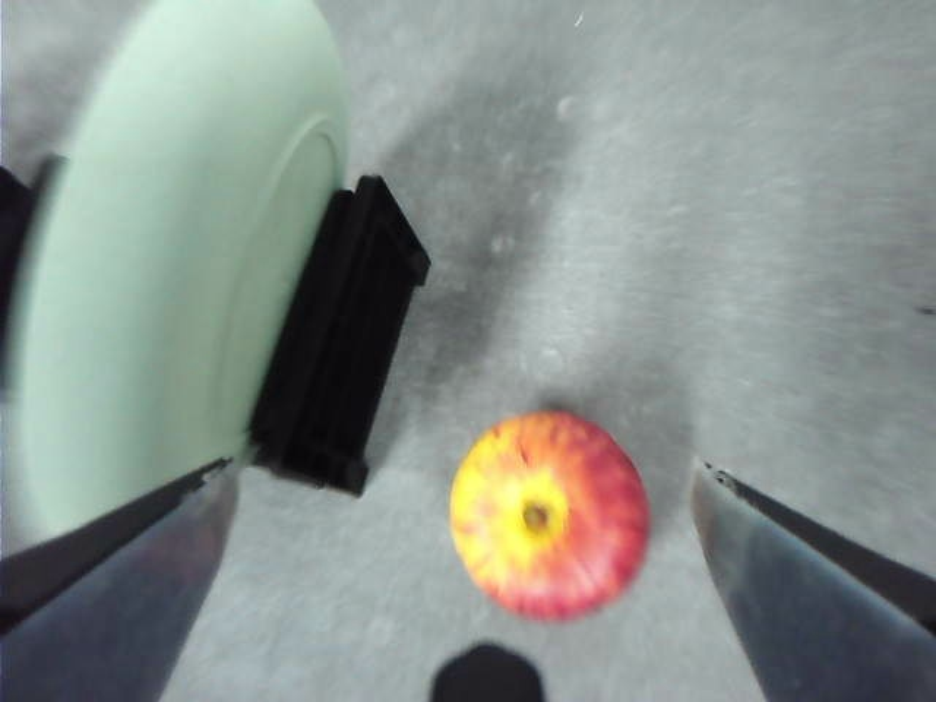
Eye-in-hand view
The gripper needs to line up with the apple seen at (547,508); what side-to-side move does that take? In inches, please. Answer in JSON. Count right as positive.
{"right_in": 0.9}
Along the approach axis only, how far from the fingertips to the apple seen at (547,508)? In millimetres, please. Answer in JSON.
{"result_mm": 71}
